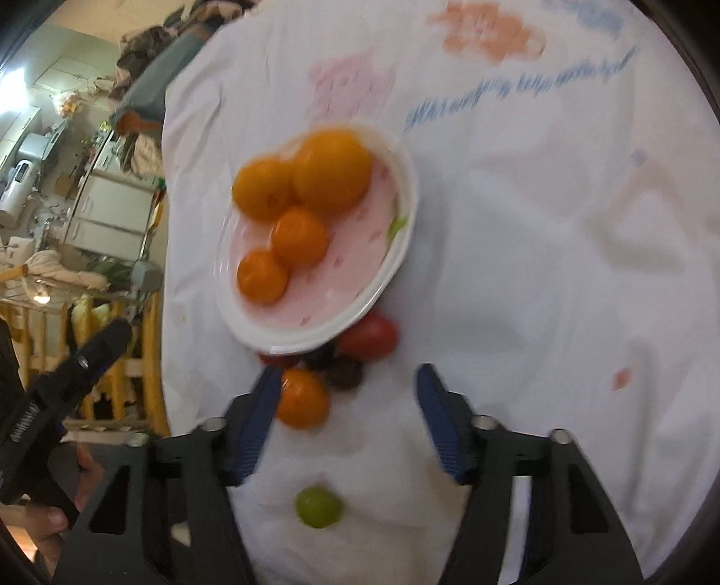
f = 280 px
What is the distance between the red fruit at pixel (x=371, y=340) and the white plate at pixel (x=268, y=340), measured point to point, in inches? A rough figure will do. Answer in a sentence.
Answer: A string stretched from the red fruit at pixel (x=371, y=340) to the white plate at pixel (x=268, y=340) would measure 3 in.
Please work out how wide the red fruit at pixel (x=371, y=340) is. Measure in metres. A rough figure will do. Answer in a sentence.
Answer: Measured across, the red fruit at pixel (x=371, y=340) comes to 0.03 m.
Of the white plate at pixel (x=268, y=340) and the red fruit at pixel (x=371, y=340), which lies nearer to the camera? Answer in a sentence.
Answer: Comparing the white plate at pixel (x=268, y=340) with the red fruit at pixel (x=371, y=340), the nearer to the camera is the red fruit.
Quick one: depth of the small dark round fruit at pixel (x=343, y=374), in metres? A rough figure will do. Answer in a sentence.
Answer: Measured from the camera, the small dark round fruit at pixel (x=343, y=374) is 0.17 m away.
